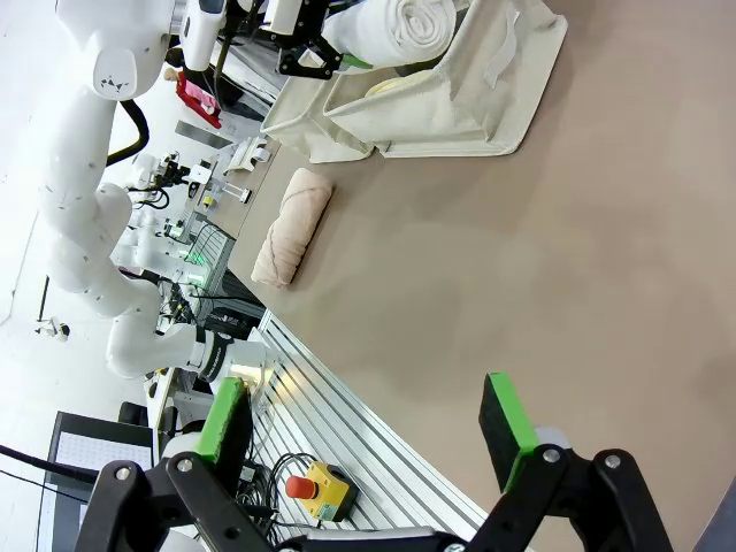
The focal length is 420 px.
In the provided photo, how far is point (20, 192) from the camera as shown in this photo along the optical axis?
308.9 cm

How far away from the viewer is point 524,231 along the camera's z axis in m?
0.364

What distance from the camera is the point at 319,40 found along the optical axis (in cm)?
37.1

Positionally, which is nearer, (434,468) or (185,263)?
(434,468)

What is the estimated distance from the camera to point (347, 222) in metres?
0.644

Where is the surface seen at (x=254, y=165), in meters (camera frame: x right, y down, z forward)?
(-0.606, -0.632, 2.055)

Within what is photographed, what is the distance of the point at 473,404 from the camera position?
1.128ft

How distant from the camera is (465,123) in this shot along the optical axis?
385mm

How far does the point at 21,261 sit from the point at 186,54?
4570 millimetres

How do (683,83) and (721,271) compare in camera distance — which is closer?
(721,271)

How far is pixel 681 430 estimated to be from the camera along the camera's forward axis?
197 millimetres

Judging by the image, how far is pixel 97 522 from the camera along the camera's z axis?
2.58 inches

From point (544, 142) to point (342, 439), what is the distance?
58.8cm

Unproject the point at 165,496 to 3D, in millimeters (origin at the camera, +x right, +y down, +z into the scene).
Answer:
(-51, 53, 84)

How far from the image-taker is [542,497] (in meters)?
0.076

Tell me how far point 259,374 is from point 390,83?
2.530ft

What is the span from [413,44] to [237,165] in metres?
2.081

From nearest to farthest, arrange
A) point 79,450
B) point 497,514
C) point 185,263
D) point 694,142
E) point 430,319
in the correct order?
point 497,514
point 694,142
point 430,319
point 79,450
point 185,263

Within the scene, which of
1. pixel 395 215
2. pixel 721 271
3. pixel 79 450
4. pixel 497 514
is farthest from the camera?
pixel 79 450

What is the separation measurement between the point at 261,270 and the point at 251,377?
1.376 feet

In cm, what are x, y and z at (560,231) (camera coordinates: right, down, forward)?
(16.7, -4.6, 33.1)

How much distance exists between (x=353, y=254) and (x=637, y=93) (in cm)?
43.0

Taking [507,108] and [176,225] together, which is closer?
[507,108]
